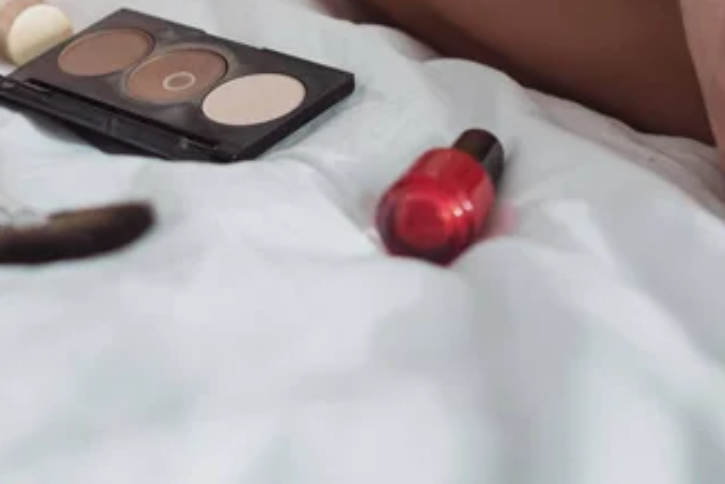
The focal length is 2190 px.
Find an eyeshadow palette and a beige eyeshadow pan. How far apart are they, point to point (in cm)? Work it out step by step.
Eyeshadow palette: at (161, 90), depth ≈ 72.9 cm
Beige eyeshadow pan: at (253, 99), depth ≈ 71.9 cm
Difference across the image ≈ 3.0 cm
Depth difference = 72.9 - 71.9 = 1.0 cm
Distance = √(difference across the image² + depth difference²) = √(3.0² + 1.0²) = 3.2 cm
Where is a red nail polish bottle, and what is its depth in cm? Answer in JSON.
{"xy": [442, 199], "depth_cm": 63.5}
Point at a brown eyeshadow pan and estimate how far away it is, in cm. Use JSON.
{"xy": [177, 74], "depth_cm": 73.9}
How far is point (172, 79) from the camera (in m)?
0.737
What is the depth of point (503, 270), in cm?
61.1
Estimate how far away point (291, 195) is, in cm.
65.8
